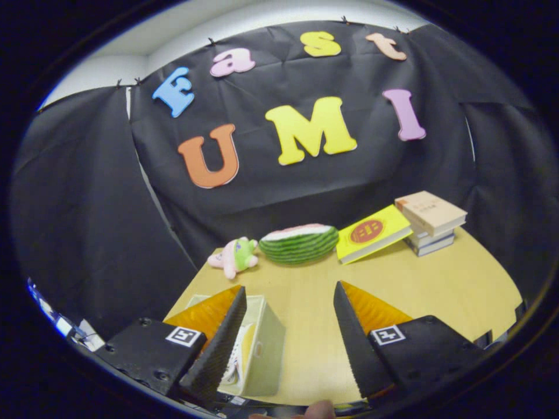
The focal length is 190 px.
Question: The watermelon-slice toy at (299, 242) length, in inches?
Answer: 11.0 inches

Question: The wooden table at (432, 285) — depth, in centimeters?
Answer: 36.6 centimeters

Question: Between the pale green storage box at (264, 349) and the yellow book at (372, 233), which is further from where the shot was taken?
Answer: The yellow book

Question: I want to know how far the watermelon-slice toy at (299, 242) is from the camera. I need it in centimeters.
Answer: 61.4 centimeters

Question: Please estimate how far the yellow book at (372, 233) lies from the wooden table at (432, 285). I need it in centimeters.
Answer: 30.4 centimeters

